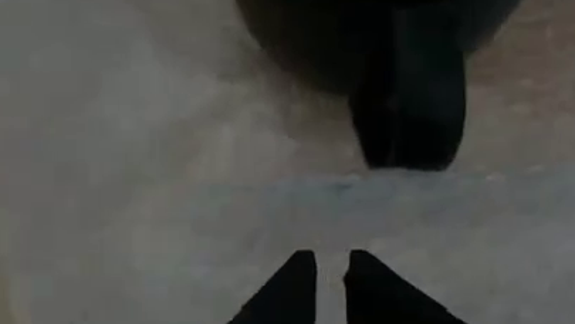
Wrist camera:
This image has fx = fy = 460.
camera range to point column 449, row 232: 0.20 m
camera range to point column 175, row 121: 0.22 m
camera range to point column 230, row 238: 0.21 m
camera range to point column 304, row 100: 0.22 m
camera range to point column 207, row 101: 0.22 m
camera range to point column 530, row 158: 0.21 m
